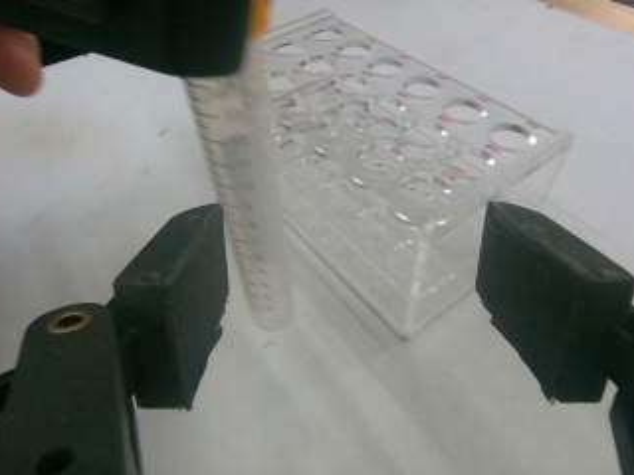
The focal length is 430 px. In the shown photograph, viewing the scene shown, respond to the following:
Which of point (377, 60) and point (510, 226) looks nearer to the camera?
point (510, 226)

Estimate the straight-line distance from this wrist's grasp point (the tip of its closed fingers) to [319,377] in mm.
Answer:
87

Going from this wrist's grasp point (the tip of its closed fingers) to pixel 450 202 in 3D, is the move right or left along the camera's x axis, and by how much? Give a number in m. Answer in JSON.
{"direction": "right", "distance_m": 0.035}

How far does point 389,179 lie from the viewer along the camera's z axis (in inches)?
6.15

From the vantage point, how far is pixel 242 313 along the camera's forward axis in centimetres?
20.3

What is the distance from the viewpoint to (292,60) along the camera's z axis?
0.713 ft

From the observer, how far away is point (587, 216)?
0.230m

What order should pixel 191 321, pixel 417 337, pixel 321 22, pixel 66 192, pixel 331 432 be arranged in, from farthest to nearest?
1. pixel 66 192
2. pixel 321 22
3. pixel 417 337
4. pixel 331 432
5. pixel 191 321

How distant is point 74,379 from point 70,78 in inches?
14.67

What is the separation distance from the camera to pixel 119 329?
7.1cm

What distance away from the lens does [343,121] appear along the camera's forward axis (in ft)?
0.594

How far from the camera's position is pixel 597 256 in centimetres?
7.7

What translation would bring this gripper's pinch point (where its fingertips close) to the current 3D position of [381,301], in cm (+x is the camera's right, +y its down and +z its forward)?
(1.9, 2.3, 8.2)

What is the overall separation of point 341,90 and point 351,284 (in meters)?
0.092

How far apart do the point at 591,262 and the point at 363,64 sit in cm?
16.5

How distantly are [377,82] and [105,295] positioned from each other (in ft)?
0.548

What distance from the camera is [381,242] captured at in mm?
164

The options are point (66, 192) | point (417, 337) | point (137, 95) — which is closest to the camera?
point (417, 337)

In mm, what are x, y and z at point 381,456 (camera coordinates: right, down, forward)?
(24, 82, 160)

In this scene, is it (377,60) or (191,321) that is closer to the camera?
(191,321)

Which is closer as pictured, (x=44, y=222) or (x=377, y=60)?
(x=377, y=60)

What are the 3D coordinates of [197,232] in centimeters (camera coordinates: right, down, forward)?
(-2.4, -0.1, 8.8)

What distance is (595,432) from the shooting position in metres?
0.161

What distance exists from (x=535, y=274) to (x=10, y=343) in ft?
0.726

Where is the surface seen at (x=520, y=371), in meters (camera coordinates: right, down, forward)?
(0.085, 0.056, 0.178)

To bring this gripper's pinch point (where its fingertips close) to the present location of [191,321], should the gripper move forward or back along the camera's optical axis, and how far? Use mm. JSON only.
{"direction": "back", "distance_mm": 34}

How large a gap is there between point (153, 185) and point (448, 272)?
0.603 ft
